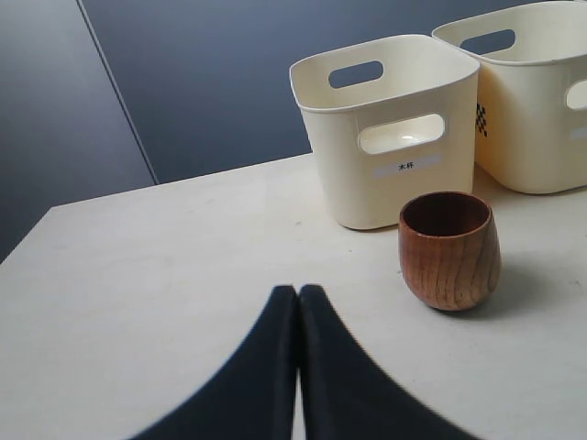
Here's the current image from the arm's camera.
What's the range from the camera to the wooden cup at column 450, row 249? 33.7 cm
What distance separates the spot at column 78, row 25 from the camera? 94.8 cm
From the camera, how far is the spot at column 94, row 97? 101.5 cm
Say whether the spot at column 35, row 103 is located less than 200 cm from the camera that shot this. Yes
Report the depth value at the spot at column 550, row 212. 47.4 cm
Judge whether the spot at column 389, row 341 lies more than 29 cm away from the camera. Yes
